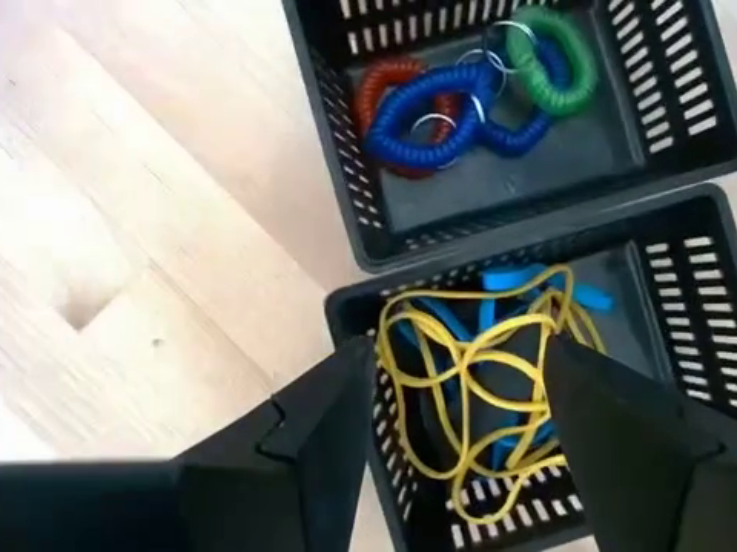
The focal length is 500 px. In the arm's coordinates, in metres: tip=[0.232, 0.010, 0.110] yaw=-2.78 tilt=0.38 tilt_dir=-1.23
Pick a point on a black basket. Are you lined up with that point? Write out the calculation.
Black basket: at (657, 137)
Where the gripper would land: (444, 324)
Gap right in the picture ≈ 0.099 m
Gap up in the picture ≈ 0.082 m
Picture right, in the arm's axes = (cos(yaw), sin(yaw)) = (cos(-2.78), sin(-2.78)) = (-0.935, -0.354)
Picture up, in the arm's axes = (-sin(yaw), cos(yaw)) = (0.354, -0.935)
Move = gap right × picture right + gap up × picture up = 0.099 × (-0.935, -0.354) + 0.082 × (0.354, -0.935) = (-0.064, -0.112) m
New position = tip + move = (0.232, 0.010) + (-0.064, -0.112) = (0.168, -0.102) m
Length of the move = √((-0.064)² + (-0.112)²) = 0.129 m
Lined up (within 0.02 m)? 0.129 ≥ 0.02, so no
